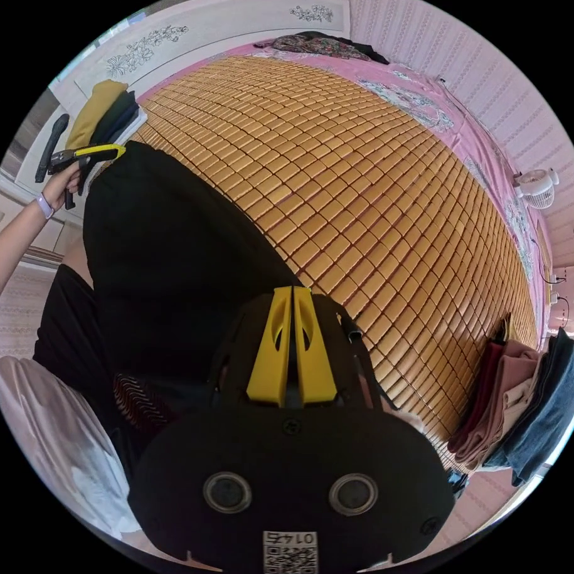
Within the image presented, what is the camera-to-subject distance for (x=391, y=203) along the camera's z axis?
0.239 m

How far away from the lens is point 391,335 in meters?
0.210

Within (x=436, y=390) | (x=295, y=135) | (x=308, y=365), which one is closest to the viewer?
(x=308, y=365)

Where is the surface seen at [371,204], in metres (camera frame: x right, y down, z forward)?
(0.131, -0.129, 0.240)

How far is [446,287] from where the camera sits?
8.63 inches

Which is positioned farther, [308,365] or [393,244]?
[393,244]

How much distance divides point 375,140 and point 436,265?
269mm

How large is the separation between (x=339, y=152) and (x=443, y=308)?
31.7 cm

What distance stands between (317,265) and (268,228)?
83 mm

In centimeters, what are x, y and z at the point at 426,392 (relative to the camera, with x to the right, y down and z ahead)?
(22.5, 17.1, 19.9)

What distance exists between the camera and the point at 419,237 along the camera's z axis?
233 millimetres

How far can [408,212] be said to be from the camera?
0.237m

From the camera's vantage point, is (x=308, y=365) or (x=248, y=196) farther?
(x=248, y=196)

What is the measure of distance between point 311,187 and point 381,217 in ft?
0.386

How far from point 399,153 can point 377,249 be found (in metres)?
0.234

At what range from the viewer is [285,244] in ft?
0.749

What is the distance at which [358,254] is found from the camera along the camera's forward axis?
0.228m

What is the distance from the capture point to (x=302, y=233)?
0.760 ft

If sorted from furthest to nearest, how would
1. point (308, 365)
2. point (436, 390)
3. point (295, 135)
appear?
point (295, 135), point (436, 390), point (308, 365)

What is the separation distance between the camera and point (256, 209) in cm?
23.4

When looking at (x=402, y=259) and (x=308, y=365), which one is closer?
(x=308, y=365)

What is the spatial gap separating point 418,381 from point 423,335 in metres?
0.073

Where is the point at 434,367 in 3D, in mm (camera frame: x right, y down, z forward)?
(236, 129, 203)
